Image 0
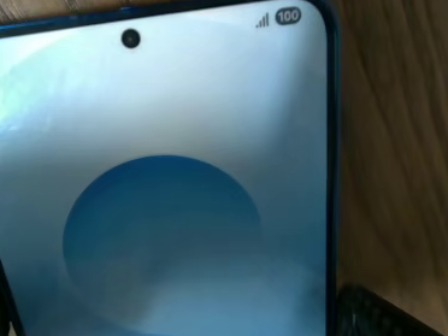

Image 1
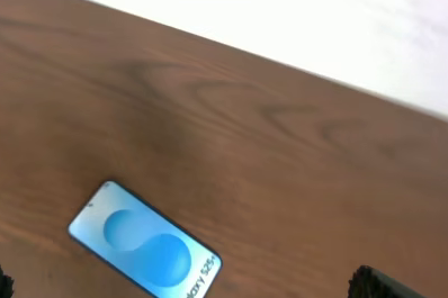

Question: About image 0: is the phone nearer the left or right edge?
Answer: left

